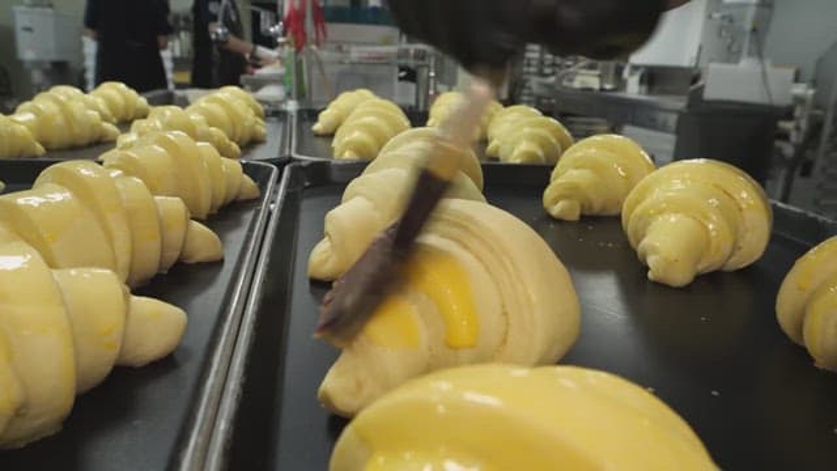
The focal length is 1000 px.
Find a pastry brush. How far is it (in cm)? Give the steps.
Location: (403, 232)
Edge pixels: (330, 342), (489, 88)
Span in the image = √((489 − 330)² + (342 − 88)²) = 300 px
True span ≈ 13.0 cm
Distance = focal length × true span ÷ span in the image = 1000 × 13.0 ÷ 300 = 43.3 cm
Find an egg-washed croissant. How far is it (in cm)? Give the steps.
Location: (461, 306)
Edge pixels: (319, 390), (552, 254)
Span in the image = √((552 − 319)² + (390 − 254)²) = 270 px
True span ≈ 11.9 cm
Distance = focal length × true span ÷ span in the image = 1000 × 11.9 ÷ 270 = 44.1 cm
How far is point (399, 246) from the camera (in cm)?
42.8
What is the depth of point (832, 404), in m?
0.480
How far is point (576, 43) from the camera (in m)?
0.367
